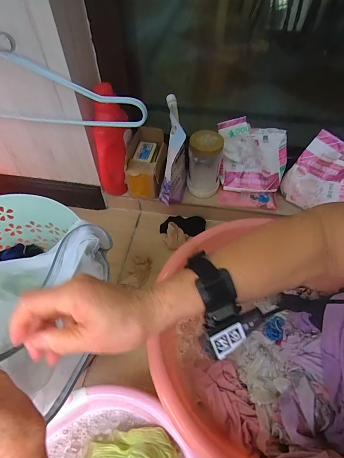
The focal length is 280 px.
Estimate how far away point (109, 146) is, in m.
0.696
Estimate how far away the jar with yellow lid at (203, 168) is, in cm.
81.1
